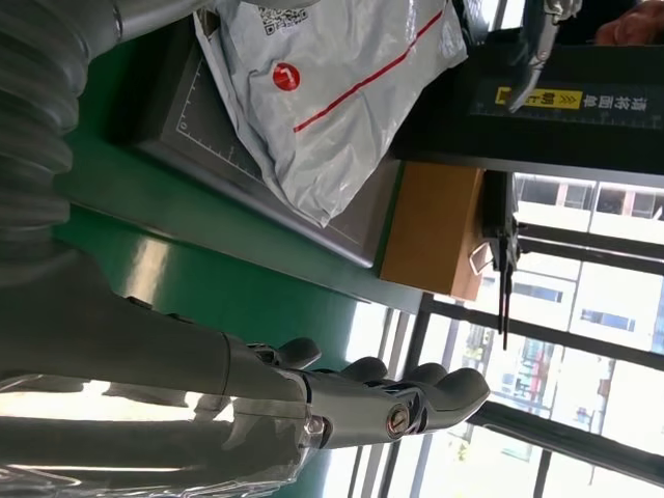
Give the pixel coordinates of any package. column 335, row 93
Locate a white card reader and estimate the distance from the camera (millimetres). I can't tell, because I don't see any white card reader.
